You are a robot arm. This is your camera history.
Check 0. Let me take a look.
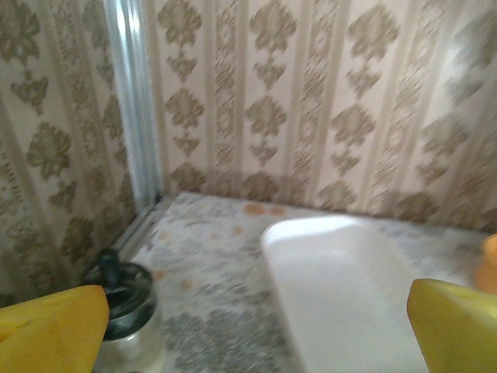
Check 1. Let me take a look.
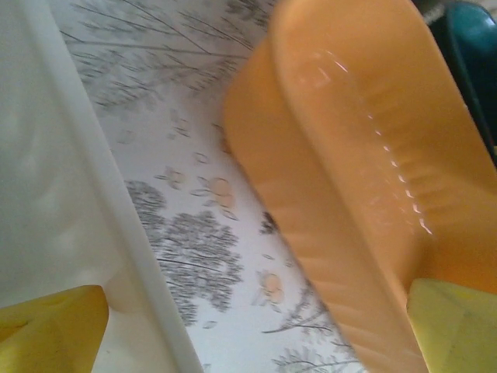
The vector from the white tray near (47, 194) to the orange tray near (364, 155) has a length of 207 mm.
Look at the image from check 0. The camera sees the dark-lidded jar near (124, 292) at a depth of 241 mm.
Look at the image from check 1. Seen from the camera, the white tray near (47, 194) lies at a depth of 112 mm.
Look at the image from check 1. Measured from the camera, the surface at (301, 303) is 175 mm away.
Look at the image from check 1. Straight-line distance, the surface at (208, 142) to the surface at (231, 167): 19 mm.
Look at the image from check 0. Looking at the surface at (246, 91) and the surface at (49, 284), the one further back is the surface at (246, 91).
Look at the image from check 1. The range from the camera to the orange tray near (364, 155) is 235 mm.
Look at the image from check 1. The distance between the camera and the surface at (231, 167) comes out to 167 mm.
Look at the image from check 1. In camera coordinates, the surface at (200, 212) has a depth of 148 mm.
